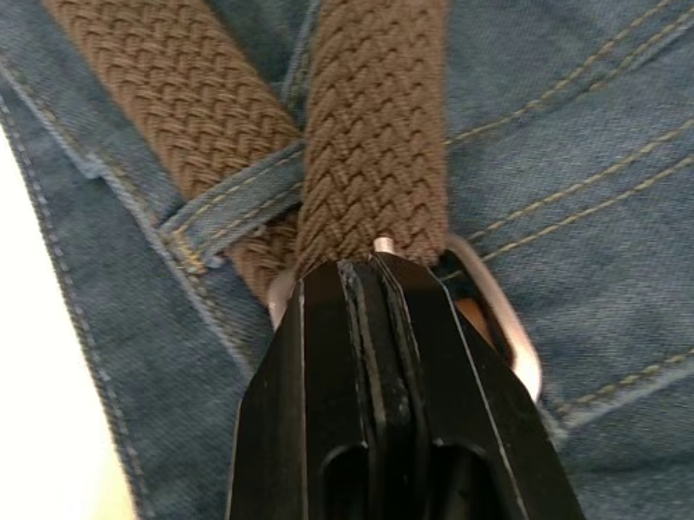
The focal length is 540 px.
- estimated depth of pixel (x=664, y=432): 4 inches
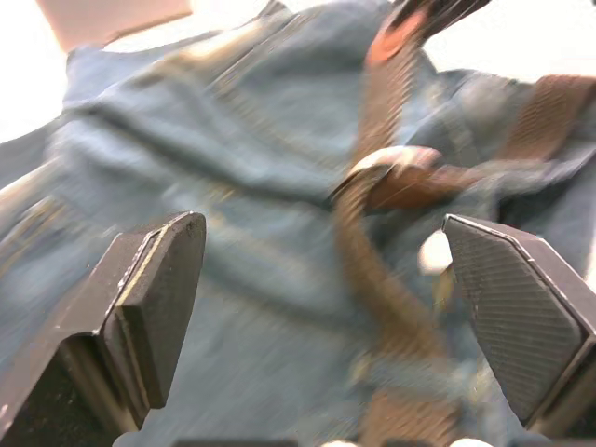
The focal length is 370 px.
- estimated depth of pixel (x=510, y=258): 3 inches
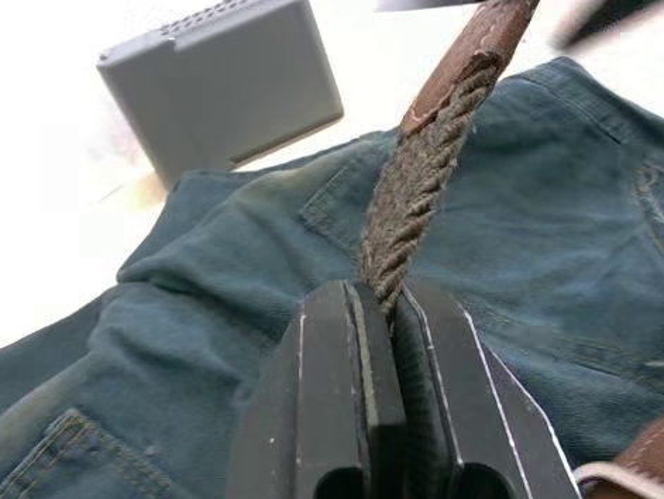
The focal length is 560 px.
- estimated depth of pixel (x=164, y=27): 21 inches
